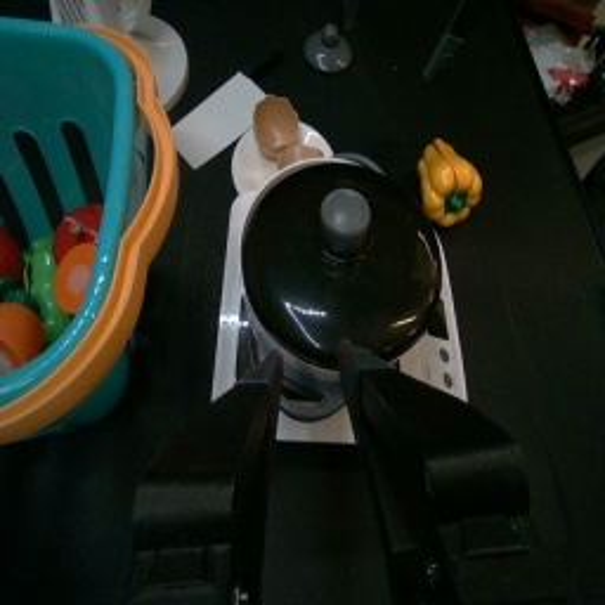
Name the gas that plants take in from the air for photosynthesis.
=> Carbon dioxide
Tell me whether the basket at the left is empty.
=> No, it has colourful items that look like toy fruit and vegetables in it.
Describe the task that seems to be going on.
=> A gripper seems to be reaching for a covered pot in a pretend cooking setup.
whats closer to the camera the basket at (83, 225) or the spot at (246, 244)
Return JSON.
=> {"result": "spot at (246, 244)"}
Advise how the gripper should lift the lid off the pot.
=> Grasp the round grey knob in the middle of the lid and lift straight up.
